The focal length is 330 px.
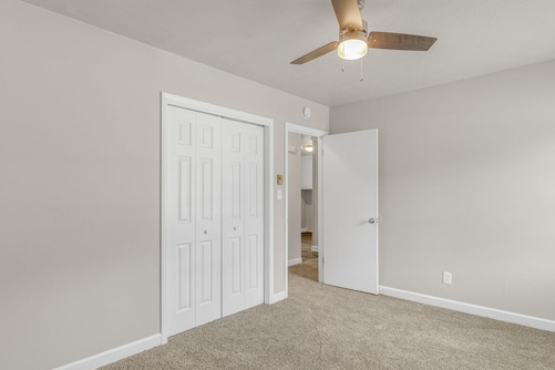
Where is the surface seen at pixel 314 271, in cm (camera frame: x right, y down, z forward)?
(59, 141, 529)

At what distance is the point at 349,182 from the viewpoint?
4.37 m

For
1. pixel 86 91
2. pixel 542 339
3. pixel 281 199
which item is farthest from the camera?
pixel 281 199

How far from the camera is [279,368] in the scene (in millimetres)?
2437

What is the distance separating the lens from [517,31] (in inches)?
99.1

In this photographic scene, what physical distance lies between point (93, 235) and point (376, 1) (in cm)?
253

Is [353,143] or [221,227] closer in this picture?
[221,227]

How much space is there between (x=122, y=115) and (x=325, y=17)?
66.9 inches

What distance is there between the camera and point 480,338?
2.93 meters

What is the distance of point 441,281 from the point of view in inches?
147

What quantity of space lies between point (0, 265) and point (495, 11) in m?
3.61

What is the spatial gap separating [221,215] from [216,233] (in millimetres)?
188

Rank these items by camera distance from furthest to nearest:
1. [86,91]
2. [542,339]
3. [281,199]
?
[281,199]
[542,339]
[86,91]

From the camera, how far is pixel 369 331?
307cm

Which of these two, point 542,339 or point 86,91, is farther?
point 542,339

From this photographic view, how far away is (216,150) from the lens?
3391 millimetres

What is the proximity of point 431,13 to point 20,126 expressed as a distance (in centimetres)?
282

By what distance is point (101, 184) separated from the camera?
2.48 meters

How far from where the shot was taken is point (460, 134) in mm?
3610

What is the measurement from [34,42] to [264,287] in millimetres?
3083

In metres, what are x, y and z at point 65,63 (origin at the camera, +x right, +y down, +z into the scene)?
(-1.48, -0.85, 2.32)

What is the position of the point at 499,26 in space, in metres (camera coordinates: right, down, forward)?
(1.63, -1.17, 2.43)
